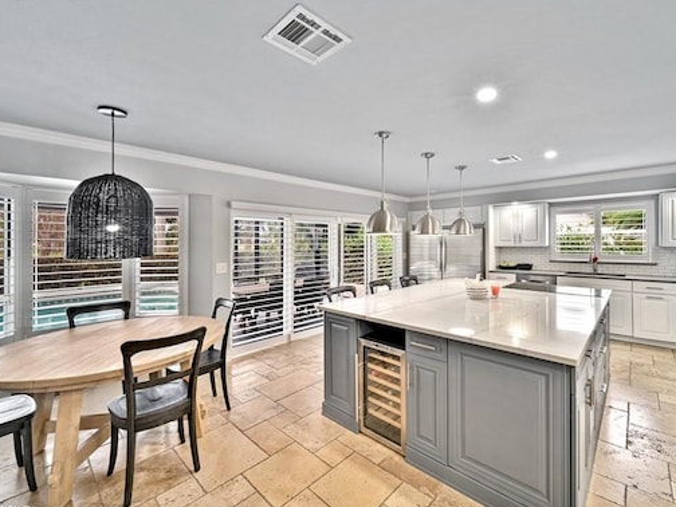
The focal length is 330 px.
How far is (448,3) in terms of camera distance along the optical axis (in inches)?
50.8

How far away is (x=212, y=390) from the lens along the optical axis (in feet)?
11.1

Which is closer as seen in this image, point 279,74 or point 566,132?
point 279,74

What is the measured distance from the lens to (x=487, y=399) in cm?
183

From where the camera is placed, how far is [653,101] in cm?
211

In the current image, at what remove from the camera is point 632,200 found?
14.9 feet

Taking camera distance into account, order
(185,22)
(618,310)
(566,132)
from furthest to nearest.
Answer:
(618,310), (566,132), (185,22)

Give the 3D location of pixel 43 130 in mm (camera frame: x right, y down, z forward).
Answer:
(-2514, -1071, 3087)

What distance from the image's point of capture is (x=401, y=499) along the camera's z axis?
6.36 feet

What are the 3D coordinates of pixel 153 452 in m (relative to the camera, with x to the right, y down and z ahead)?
(-1.27, 1.39, 2.52)

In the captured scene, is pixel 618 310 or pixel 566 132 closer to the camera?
pixel 566 132

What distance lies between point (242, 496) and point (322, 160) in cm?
319

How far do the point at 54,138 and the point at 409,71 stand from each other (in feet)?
10.5

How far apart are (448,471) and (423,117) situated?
8.11 feet

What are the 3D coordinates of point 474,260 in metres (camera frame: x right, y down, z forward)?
(2.54, 0.13, 5.87)

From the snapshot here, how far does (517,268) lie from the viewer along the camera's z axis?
553 cm

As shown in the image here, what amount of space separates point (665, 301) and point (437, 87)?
448 cm

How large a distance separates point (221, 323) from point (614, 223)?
5675mm

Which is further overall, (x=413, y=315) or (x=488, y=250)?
(x=488, y=250)

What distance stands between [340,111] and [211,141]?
150cm

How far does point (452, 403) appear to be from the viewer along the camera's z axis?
6.54 ft

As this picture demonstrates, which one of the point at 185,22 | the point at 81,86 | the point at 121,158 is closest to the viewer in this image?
the point at 185,22

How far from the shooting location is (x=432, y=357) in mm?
2091
